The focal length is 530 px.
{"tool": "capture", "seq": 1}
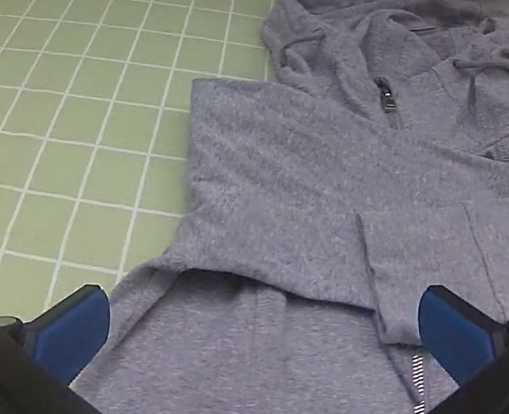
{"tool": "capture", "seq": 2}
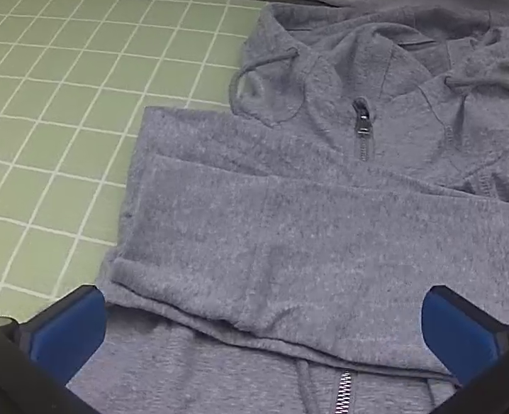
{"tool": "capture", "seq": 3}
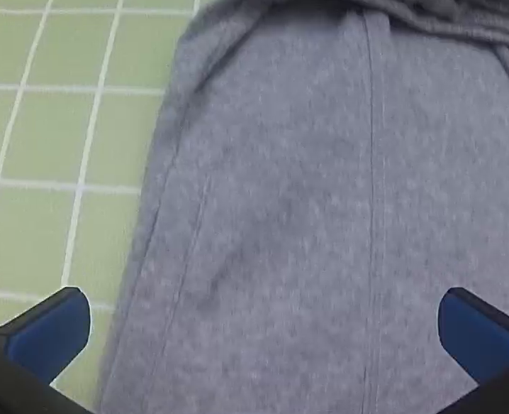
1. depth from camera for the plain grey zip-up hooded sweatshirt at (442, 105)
0.220 meters
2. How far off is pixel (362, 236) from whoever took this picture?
0.192 meters
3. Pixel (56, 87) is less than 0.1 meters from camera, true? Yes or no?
No
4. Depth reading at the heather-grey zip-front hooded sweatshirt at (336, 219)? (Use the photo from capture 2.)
0.332 meters
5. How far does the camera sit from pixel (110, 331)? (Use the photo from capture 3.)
0.176 meters
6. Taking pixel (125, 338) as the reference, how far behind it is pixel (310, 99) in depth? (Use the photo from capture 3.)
0.039 meters
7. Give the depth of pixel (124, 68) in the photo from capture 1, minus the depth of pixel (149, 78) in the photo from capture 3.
0.184 meters
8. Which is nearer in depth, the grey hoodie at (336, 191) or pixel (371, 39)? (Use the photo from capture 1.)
The grey hoodie at (336, 191)
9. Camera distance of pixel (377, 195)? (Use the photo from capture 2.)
0.335 meters
